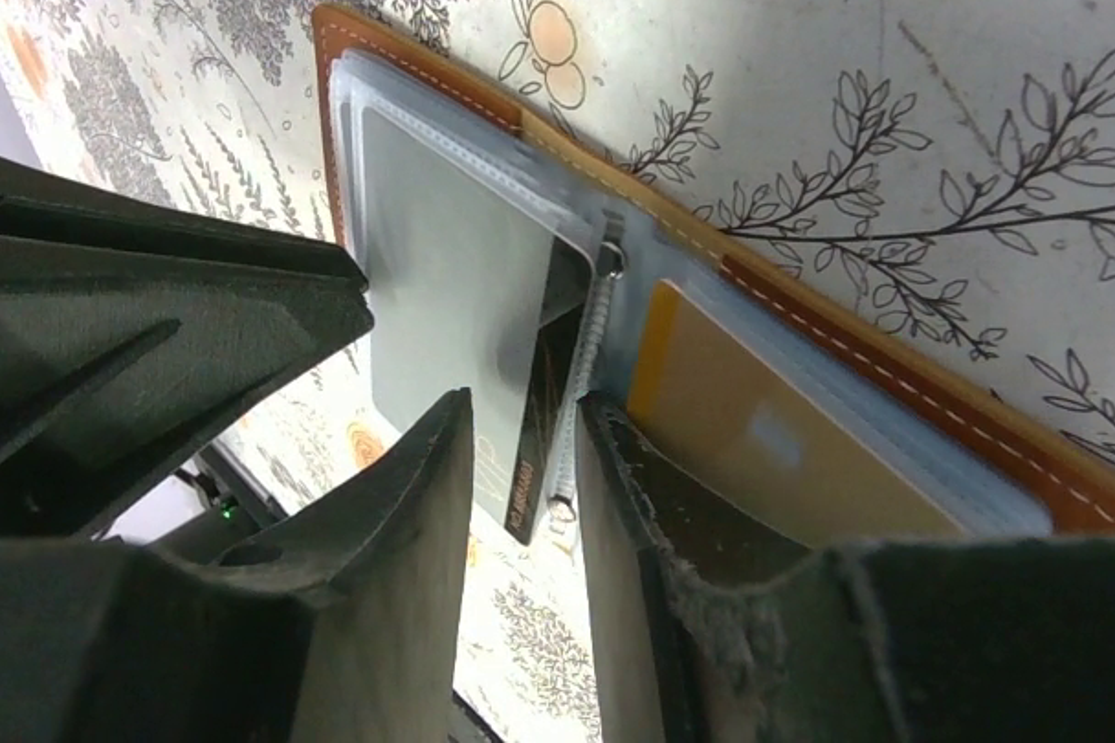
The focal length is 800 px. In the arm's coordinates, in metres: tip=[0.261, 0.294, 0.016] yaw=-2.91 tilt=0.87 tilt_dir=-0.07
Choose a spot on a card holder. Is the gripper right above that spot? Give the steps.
Card holder: at (1037, 485)
Where the gripper would land: (534, 402)
Offset right in the picture ≈ 0.075 m
Offset up in the picture ≈ 0.036 m, ignoring height (the point only appears below the landing spot because of the viewpoint)
Picture right, in the arm's axes = (cos(yaw), sin(yaw)) = (cos(-2.91), sin(-2.91)) = (-0.973, -0.230)
Picture up, in the arm's axes = (-sin(yaw), cos(yaw)) = (0.230, -0.973)
Move = offset right * picture right + offset up * picture up = 0.075 * (-0.973, -0.230) + 0.036 * (0.230, -0.973) = (-0.065, -0.052) m
Target = tip + move = (0.261, 0.294) + (-0.065, -0.052) = (0.196, 0.242) m
Distance to move = sqrt((-0.065)^2 + (-0.052)^2) = 0.083 m
Lined up (within 0.02 m)? 0.083 >= 0.02, so no
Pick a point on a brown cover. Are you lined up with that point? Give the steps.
Brown cover: at (1095, 503)
Where the gripper would land: (534, 402)
Offset right in the picture ≈ 0.080 m
Offset up in the picture ≈ 0.036 m, ignoring height (the point only appears below the landing spot because of the viewpoint)
Picture right, in the arm's axes = (cos(yaw), sin(yaw)) = (cos(-2.91), sin(-2.91)) = (-0.973, -0.230)
Picture up, in the arm's axes = (-sin(yaw), cos(yaw)) = (0.230, -0.973)
Move = offset right * picture right + offset up * picture up = 0.080 * (-0.973, -0.230) + 0.036 * (0.230, -0.973) = (-0.070, -0.053) m
Target = tip + move = (0.261, 0.294) + (-0.070, -0.053) = (0.191, 0.241) m
Distance to move = sqrt((-0.070)^2 + (-0.053)^2) = 0.088 m
Lined up (within 0.02 m)? 0.088 >= 0.02, so no
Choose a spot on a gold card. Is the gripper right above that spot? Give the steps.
Gold card: at (723, 413)
Where the gripper would land: (534, 402)
Offset right in the picture ≈ 0.039 m
Offset up in the picture ≈ 0.025 m
Picture right, in the arm's axes = (cos(yaw), sin(yaw)) = (cos(-2.91), sin(-2.91)) = (-0.973, -0.230)
Picture up, in the arm's axes = (-sin(yaw), cos(yaw)) = (0.230, -0.973)
Move = offset right * picture right + offset up * picture up = 0.039 * (-0.973, -0.230) + 0.025 * (0.230, -0.973) = (-0.032, -0.033) m
Target = tip + move = (0.261, 0.294) + (-0.032, -0.033) = (0.229, 0.261) m
Distance to move = sqrt((-0.032)^2 + (-0.033)^2) = 0.046 m
Lined up (within 0.02 m)? 0.046 >= 0.02, so no
